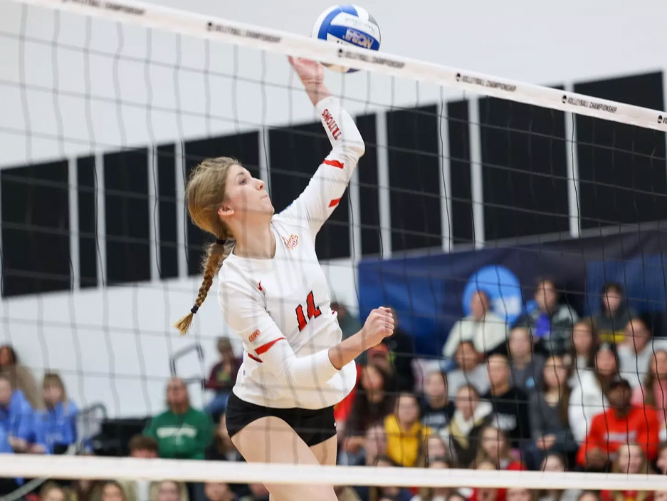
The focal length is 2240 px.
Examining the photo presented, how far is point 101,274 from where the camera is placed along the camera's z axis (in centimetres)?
2386

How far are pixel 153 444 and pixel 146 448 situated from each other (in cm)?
15

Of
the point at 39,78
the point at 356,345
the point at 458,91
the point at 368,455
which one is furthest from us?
the point at 39,78

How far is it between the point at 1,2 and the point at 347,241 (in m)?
6.12

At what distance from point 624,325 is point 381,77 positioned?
576cm

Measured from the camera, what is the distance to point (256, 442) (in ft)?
29.7

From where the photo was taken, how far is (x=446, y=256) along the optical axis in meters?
20.1

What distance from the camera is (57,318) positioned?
23999 millimetres

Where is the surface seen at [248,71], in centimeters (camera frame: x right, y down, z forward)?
(-90, -190, 2377)

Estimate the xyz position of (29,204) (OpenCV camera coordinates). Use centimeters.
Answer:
(-317, -48, 2337)

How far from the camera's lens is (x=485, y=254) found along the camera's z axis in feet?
64.5

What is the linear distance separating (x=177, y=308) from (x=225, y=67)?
270 centimetres

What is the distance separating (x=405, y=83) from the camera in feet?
73.2

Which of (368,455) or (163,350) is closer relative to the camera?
(368,455)

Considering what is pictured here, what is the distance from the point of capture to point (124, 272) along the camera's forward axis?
24.1 m

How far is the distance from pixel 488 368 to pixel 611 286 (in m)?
1.45

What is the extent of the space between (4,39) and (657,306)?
34.0 feet

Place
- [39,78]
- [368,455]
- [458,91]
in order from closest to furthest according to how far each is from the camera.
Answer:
[368,455] → [458,91] → [39,78]

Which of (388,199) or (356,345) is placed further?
(388,199)

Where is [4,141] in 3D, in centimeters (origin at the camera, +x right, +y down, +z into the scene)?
(-373, -123, 2537)

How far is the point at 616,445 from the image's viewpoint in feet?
51.0

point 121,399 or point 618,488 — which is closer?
point 618,488

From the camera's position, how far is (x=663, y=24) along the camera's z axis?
65.8 feet
